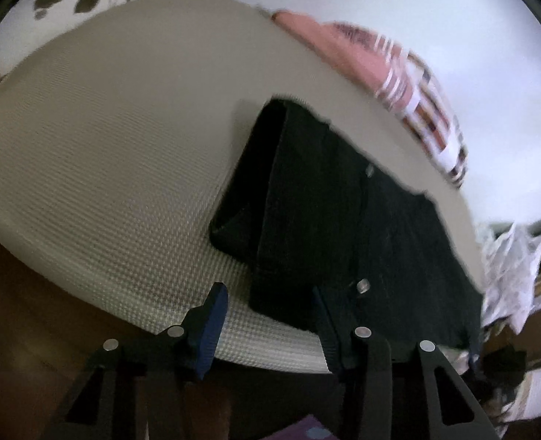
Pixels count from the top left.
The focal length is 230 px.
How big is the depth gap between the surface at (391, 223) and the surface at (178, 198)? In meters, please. 0.090 m
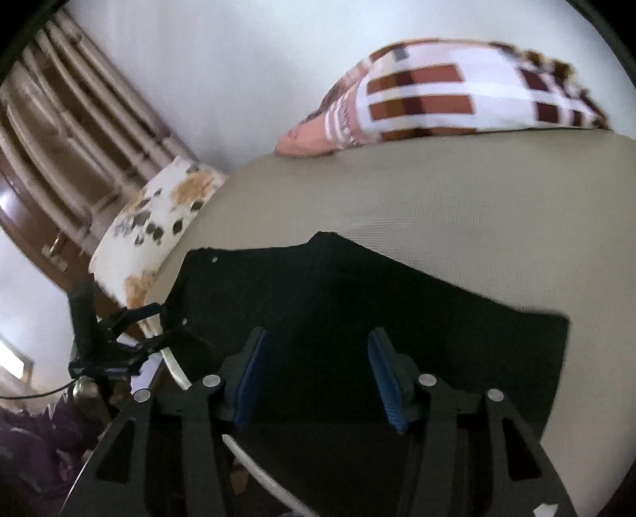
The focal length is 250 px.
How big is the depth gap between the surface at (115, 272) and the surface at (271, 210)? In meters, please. 0.205 m
